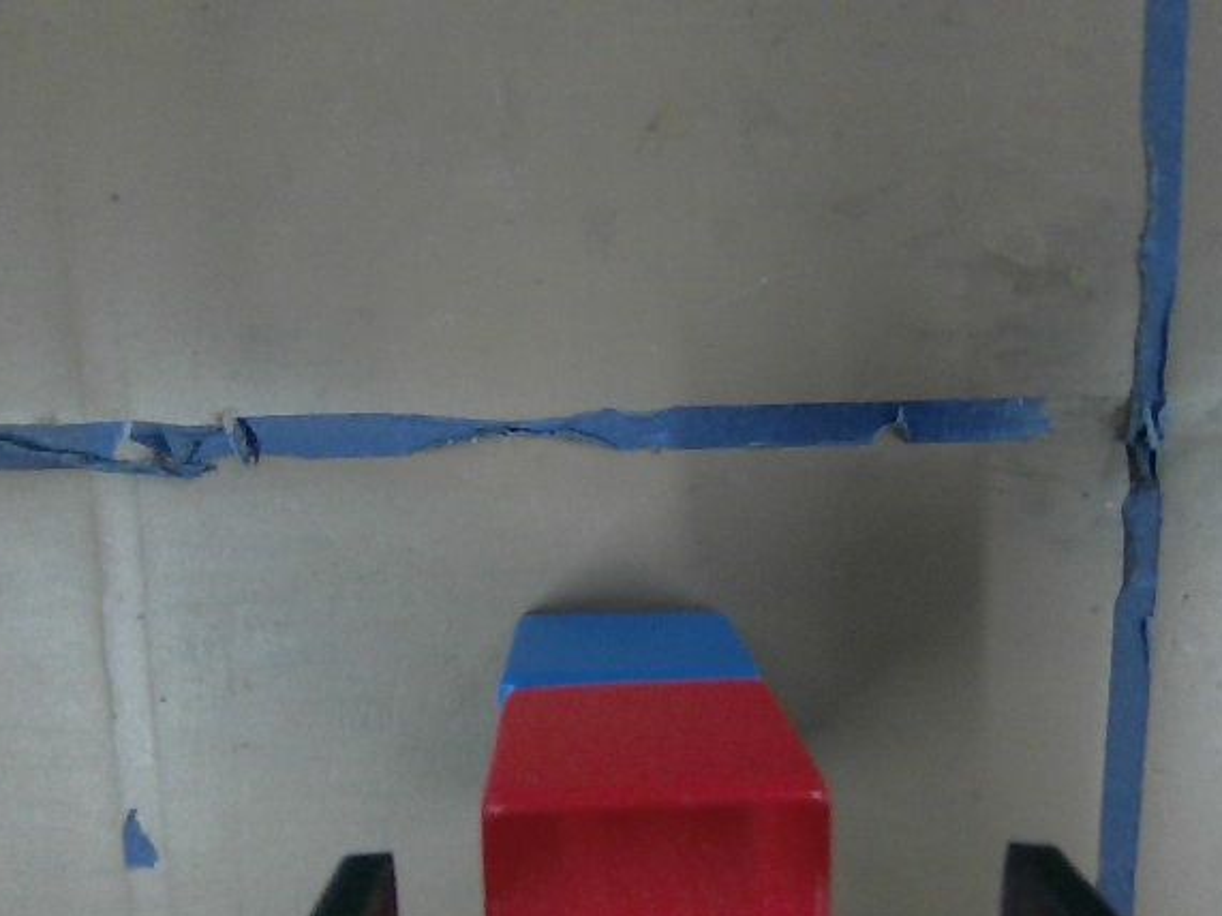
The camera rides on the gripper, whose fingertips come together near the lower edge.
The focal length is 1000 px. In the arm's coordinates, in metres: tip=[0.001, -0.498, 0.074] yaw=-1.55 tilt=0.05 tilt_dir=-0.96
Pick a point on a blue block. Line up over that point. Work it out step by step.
Blue block: at (557, 647)
Going straight down, the gripper lands at: (694, 871)
Offset right in the picture ≈ -0.022 m
Offset up in the picture ≈ 0.026 m
Picture right, in the arm's axes = (cos(yaw), sin(yaw)) = (cos(-1.55), sin(-1.55)) = (0.021, -1.000)
Picture up, in the arm's axes = (-sin(yaw), cos(yaw)) = (1.000, 0.021)
Move = offset right × picture right + offset up × picture up = -0.022 × (0.021, -1.000) + 0.026 × (1.000, 0.021) = (0.026, 0.023) m
Target = tip + move = (0.001, -0.498) + (0.026, 0.023) = (0.027, -0.475) m
Distance to move = √(0.026² + 0.023²) = 0.035 m
Lined up before moving (within 0.02 m)? 0.035 ≥ 0.02, so no
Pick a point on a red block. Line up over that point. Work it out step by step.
Red block: at (655, 814)
Going straight down, the gripper lands at: (694, 871)
Offset right in the picture ≈ -0.007 m
Offset up in the picture ≈ 0.018 m
Picture right, in the arm's axes = (cos(yaw), sin(yaw)) = (cos(-1.55), sin(-1.55)) = (0.021, -1.000)
Picture up, in the arm's axes = (-sin(yaw), cos(yaw)) = (1.000, 0.021)
Move = offset right × picture right + offset up × picture up = -0.007 × (0.021, -1.000) + 0.018 × (1.000, 0.021) = (0.018, 0.007) m
Target = tip + move = (0.001, -0.498) + (0.018, 0.007) = (0.019, -0.491) m
Distance to move = √(0.018² + 0.007²) = 0.019 m
Lined up before moving (within 0.02 m)? 0.019 < 0.02, so yes
